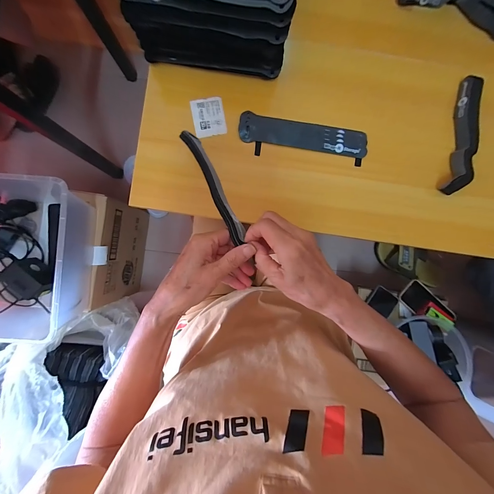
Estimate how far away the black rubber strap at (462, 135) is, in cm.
39.4
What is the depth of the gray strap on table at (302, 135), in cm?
39.0
